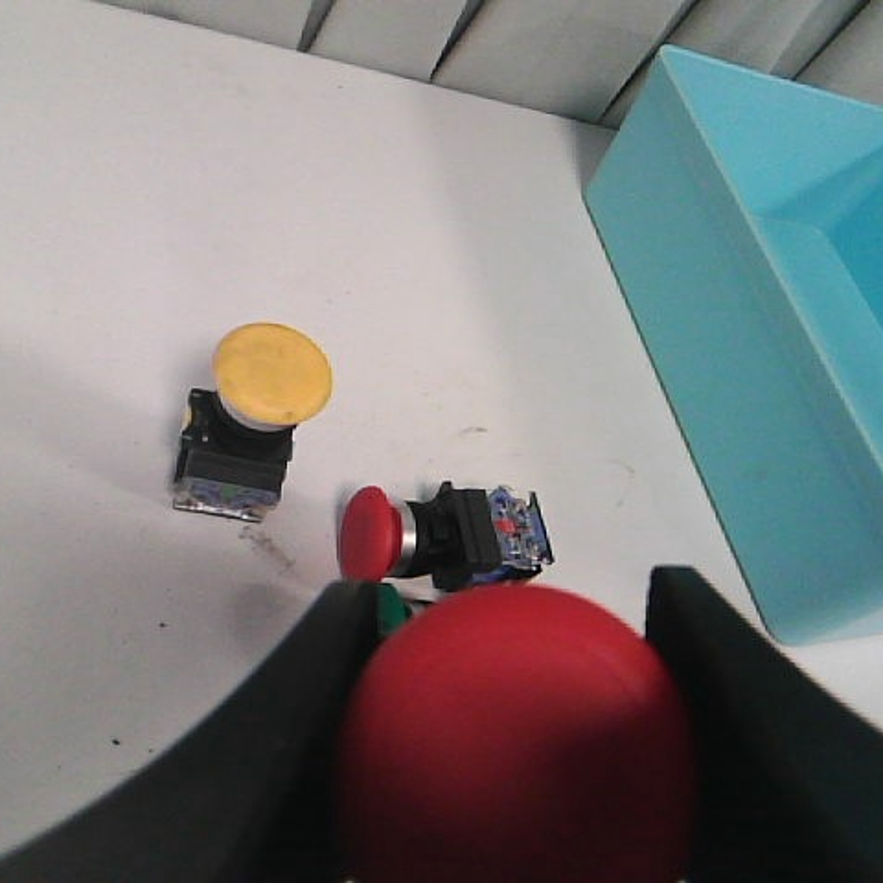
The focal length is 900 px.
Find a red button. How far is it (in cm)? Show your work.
Pixel: (512, 736)
Endpoints: (343, 733), (687, 733)
Size in the image = 687 - 343 = 344 px
True size ~ 3.5 cm
Distance = focal length * true size / size in the image = 900 * 3.5 / 344 = 9.2 cm
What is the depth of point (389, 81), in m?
0.500
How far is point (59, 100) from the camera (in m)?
0.388
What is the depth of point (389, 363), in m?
0.399
